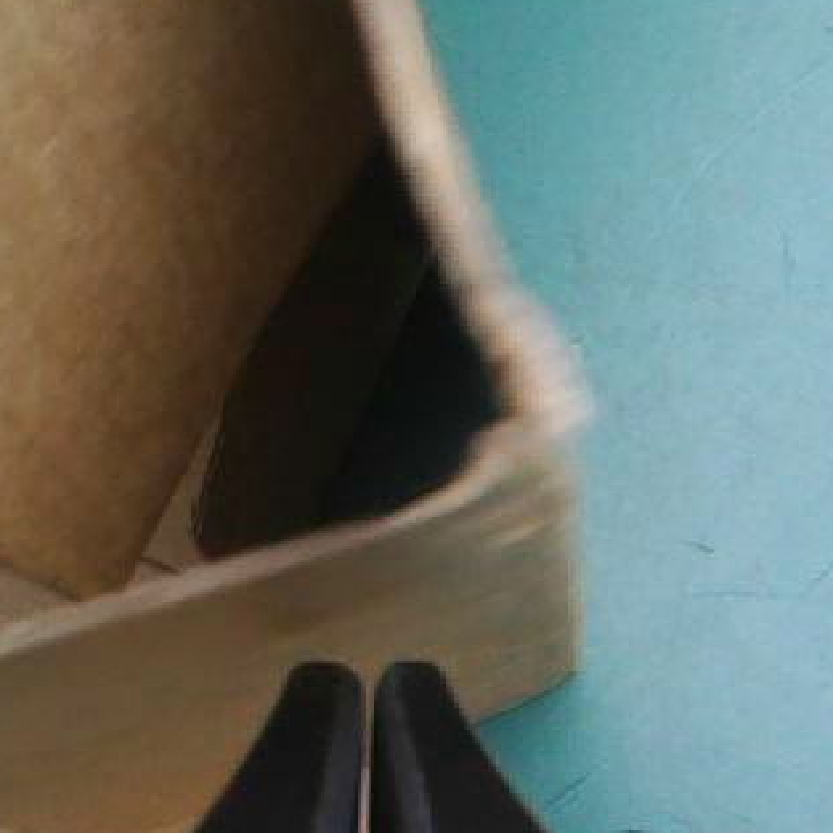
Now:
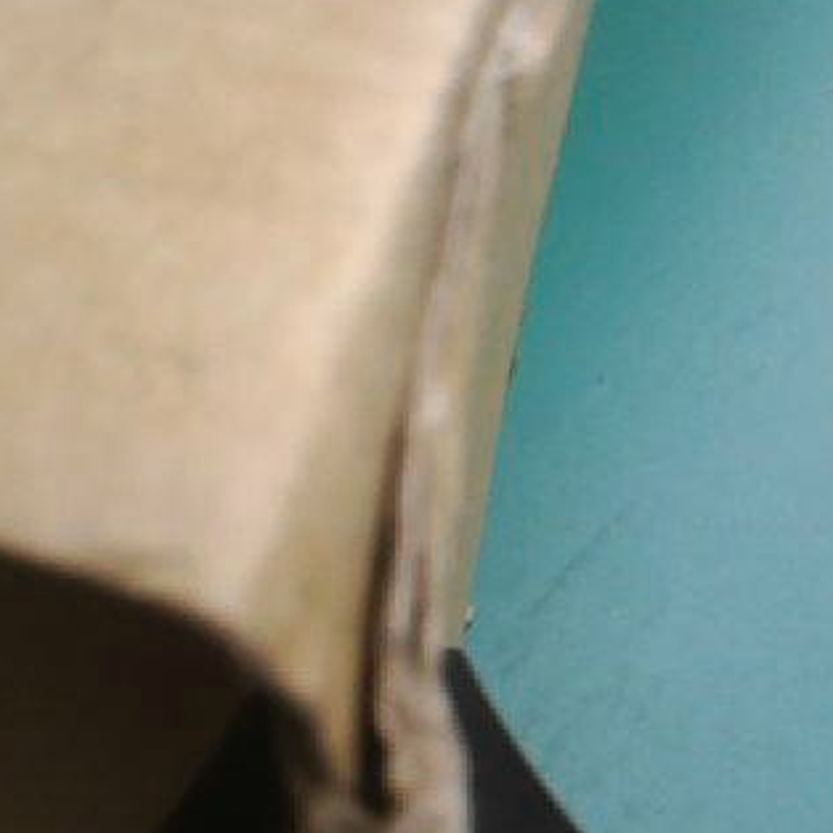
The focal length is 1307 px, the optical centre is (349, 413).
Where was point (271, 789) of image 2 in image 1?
on the gripper
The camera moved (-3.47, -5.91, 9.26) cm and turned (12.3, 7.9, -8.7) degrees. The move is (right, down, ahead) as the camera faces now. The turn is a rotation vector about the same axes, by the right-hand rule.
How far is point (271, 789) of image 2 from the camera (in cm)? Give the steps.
Match in image 1: it moves with the camera, so can't triangulate
Depth by eye ≈ 9.4 cm
